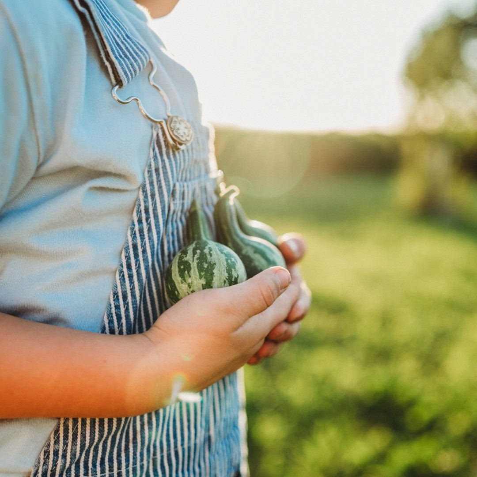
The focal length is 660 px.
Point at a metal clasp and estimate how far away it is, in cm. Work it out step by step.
Pixel: (171, 123)
Edges: (118, 84), (189, 143)
Apparent span = sqrt((189 - 118)^2 + (143 - 84)^2) = 92 px
Real span ≈ 6.1 cm
Depth = focal length * real span / apparent span = 660 * 6.1 / 92 = 43.8 cm
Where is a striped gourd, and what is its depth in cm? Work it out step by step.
Pixel: (202, 261)
Edges: (195, 291), (200, 206)
Apparent span = sqrt((200 - 195)^2 + (291 - 206)^2) = 85 px
Real span ≈ 6.0 cm
Depth = focal length * real span / apparent span = 660 * 6.0 / 85 = 46.6 cm
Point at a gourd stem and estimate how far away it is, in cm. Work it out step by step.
Pixel: (197, 224)
Edges: (194, 198), (199, 239)
Apparent span = sqrt((199 - 194)^2 + (239 - 198)^2) = 41 px
Real span ≈ 3.0 cm
Depth = focal length * real span / apparent span = 660 * 3.0 / 41 = 48.3 cm
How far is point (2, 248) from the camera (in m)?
0.38
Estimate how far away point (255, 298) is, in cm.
41.7
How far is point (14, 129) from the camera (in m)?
0.35
